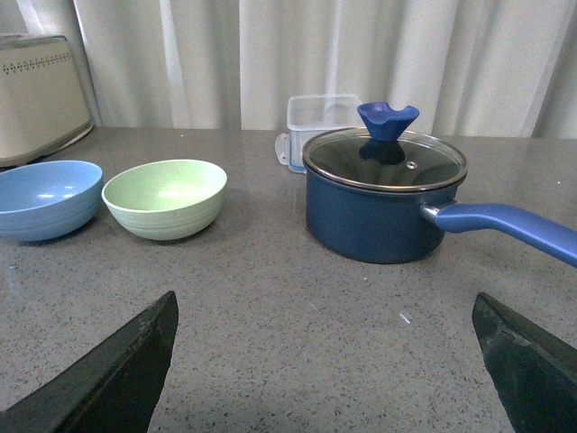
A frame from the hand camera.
Operator: Would moving the gripper 16 cm in its pointing direction leave it still before the blue bowl at x=52, y=214? Write 1 for yes and 0 for no.
Robot: 1
Operator: Is the green bowl at x=163, y=200 less than 20 cm from where the fingers end? Write 1 for yes and 0 for no.
Robot: 0
Operator: How far apart sideways are the gripper tips and the long blue handle at x=555, y=239, and in what direction in cm?
Robot: right by 16.8
Operator: To grab the blue bowl at x=52, y=214, do I steer left or right?
Robot: left
